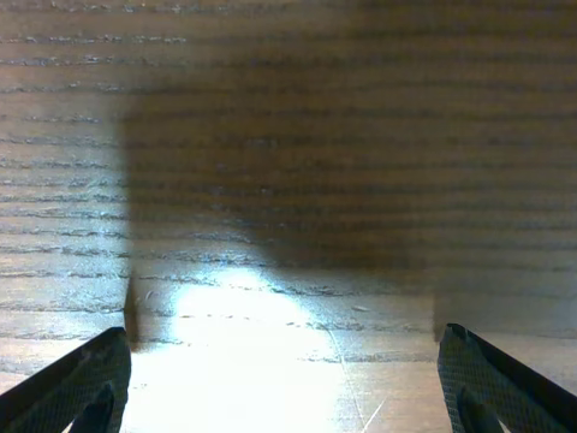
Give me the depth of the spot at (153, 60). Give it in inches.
3.1in.
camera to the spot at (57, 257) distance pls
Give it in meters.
0.091m.
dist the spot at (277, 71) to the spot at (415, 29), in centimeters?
2.9cm.
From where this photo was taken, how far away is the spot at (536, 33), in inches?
3.1in.
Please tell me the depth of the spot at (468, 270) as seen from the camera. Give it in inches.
3.8in.
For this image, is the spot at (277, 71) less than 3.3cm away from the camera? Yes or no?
No.
